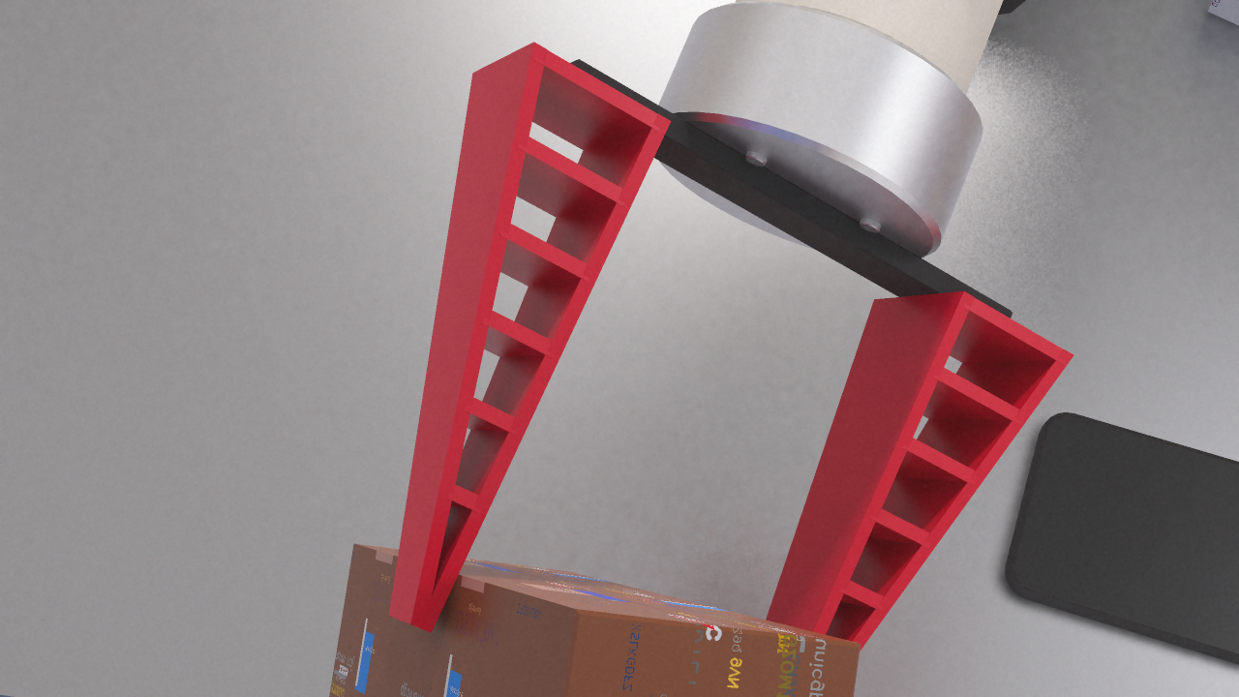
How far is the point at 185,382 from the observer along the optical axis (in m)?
0.656

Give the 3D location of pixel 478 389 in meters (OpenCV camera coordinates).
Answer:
(-0.053, 0.015, 0.653)

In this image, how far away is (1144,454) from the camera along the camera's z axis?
633 millimetres

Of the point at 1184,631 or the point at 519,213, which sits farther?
the point at 519,213

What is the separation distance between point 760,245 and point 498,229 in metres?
0.309

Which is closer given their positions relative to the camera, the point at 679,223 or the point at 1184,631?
the point at 1184,631

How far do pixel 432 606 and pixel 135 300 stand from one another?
1.105 ft

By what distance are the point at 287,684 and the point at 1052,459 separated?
0.942 feet

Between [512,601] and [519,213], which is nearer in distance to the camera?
[512,601]

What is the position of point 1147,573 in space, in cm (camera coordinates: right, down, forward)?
(18.8, 8.0, 61.9)

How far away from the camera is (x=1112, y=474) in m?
0.630

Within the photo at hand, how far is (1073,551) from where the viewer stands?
62.2 cm

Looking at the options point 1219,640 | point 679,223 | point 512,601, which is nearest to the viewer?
point 512,601

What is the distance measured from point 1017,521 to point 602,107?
12.14 inches

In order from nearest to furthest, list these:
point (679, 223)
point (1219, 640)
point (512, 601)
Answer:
point (512, 601), point (1219, 640), point (679, 223)

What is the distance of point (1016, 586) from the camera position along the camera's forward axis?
0.619 m

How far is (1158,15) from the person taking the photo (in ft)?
2.294

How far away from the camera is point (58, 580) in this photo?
0.632 metres

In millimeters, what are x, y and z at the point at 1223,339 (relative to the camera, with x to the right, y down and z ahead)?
(228, -3, 655)

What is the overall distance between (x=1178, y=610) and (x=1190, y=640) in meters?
0.011

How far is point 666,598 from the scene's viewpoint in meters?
0.403

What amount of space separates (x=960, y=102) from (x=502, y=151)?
0.351ft

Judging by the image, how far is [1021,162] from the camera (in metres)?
0.680
